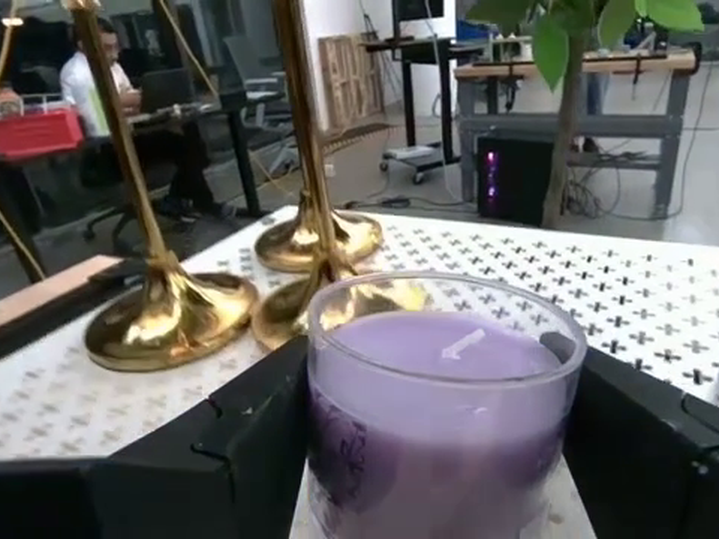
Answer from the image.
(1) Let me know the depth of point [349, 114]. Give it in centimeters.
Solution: 493.0 cm
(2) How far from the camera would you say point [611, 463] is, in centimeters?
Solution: 7.5 cm
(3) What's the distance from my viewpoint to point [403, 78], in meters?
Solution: 3.861 m
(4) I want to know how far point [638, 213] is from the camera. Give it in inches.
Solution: 106.0 in
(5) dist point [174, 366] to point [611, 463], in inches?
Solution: 5.7 in
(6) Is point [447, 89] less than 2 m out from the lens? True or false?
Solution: False
